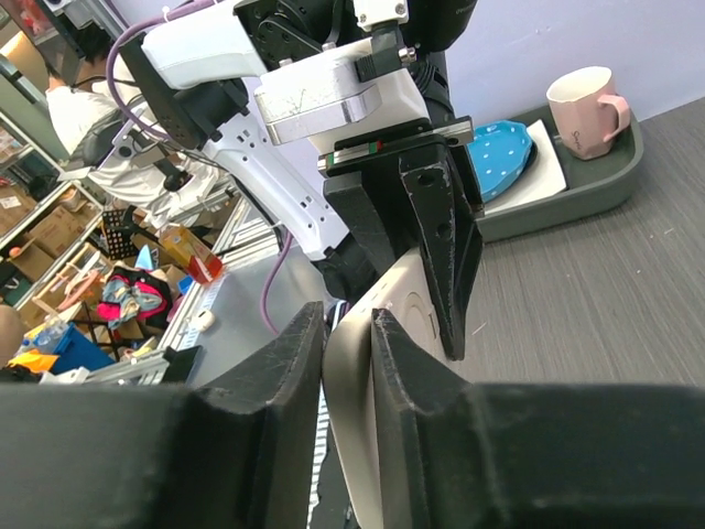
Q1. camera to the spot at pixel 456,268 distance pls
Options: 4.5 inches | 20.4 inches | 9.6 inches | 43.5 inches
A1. 9.6 inches

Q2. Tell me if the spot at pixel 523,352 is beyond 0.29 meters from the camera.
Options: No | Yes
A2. Yes

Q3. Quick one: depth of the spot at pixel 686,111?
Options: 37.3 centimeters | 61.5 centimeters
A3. 61.5 centimeters

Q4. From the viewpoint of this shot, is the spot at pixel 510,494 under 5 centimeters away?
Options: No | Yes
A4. Yes

